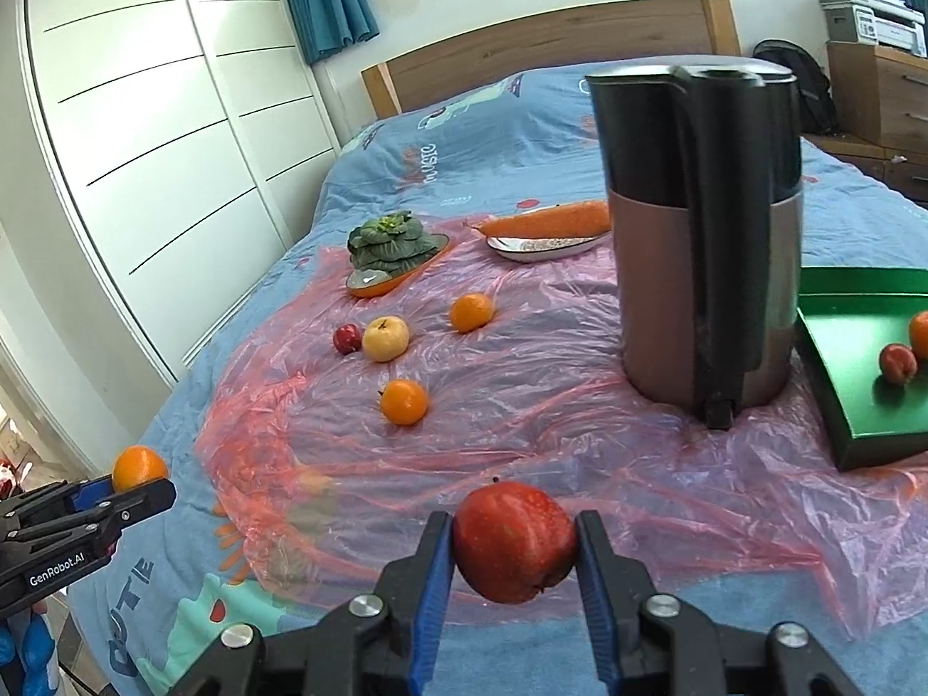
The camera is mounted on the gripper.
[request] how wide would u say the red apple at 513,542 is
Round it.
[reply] 0.03 m
